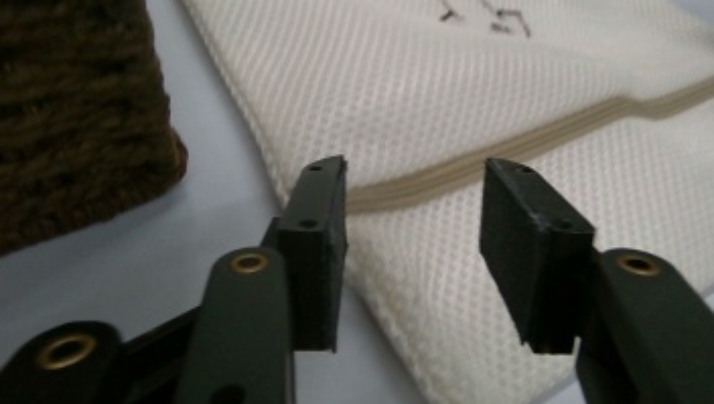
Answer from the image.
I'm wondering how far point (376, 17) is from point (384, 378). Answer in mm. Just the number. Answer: 151
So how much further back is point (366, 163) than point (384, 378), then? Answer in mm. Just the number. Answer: 34
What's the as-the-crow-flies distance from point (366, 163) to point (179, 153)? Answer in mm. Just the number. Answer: 58
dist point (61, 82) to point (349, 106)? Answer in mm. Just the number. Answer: 89
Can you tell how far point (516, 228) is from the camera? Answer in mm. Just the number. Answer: 84
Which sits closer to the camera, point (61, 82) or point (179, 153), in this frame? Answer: point (61, 82)
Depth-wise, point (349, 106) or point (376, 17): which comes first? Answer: point (349, 106)
